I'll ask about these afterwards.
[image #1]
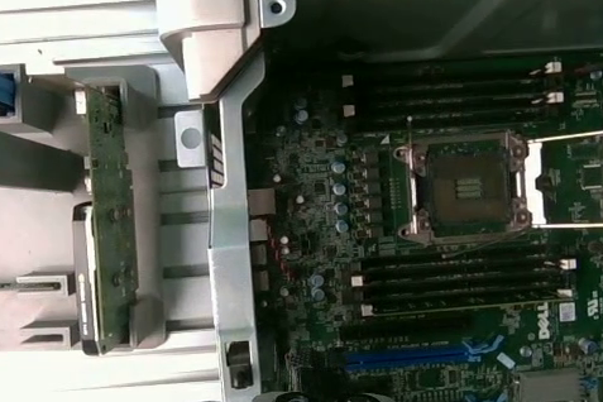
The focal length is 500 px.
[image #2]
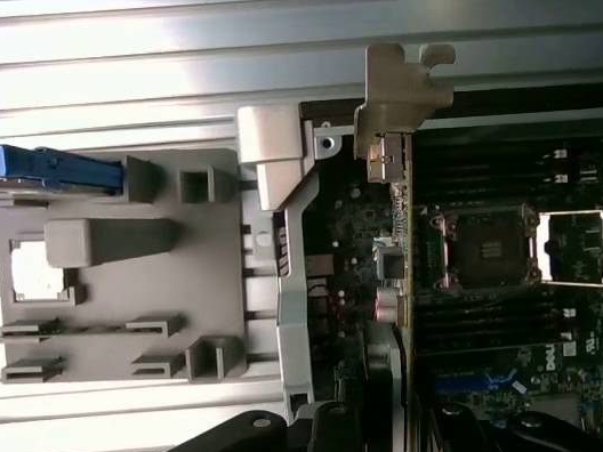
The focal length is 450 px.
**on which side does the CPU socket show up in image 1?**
Right.

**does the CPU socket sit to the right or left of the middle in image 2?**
Right.

